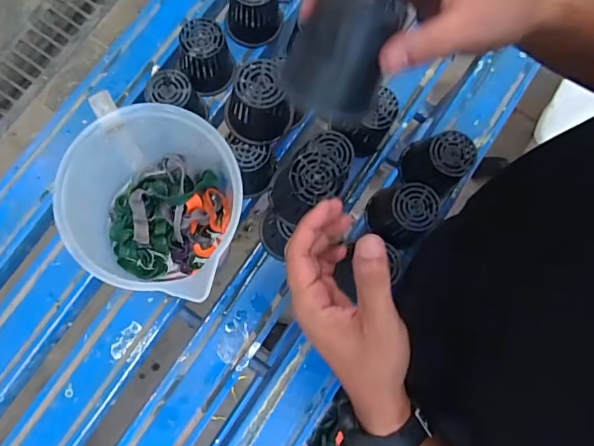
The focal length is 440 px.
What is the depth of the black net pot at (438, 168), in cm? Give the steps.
Endpoints: (398, 163), (475, 163)
True size: about 9.6 cm
Size in pixels = 475 - 398 = 77 px
Depth = focal length * true size / size in pixels = 440 * 9.6 / 77 = 54.9 cm
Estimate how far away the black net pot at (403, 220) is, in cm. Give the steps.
Endpoints: (365, 212), (439, 212)
True size: about 9.1 cm
Size in pixels = 439 - 365 = 74 px
Depth = focal length * true size / size in pixels = 440 * 9.1 / 74 = 54.1 cm
